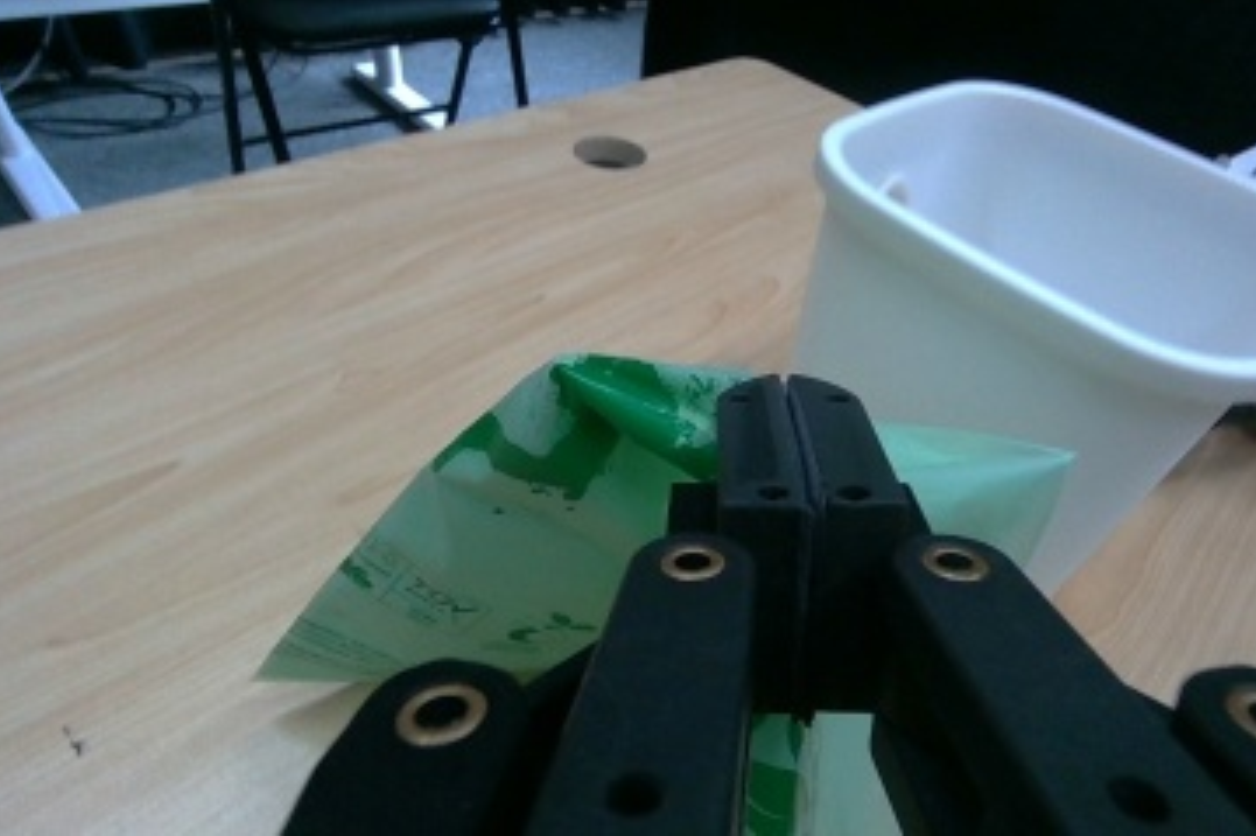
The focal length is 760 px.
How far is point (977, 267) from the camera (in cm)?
16.3
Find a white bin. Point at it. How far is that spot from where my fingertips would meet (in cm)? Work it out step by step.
Where the fingertips would meet: at (779, 460), depth ~ 11.2 cm
White bin: at (1051, 313), depth ~ 15.6 cm
Ahead = object depth - fingertip depth = 15.6 - 11.2 = 4.4 cm
Right of the fingertips ~ 6.0 cm
Down from the fingertips ~ -2.8 cm
Straight-line distance = sqrt(ahead**2 + right**2 + down**2) = sqrt(4.4**2 + 6.0**2 + (-2.8)**2) = 7.9 cm
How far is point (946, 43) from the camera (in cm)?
133.3
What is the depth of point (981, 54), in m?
1.298
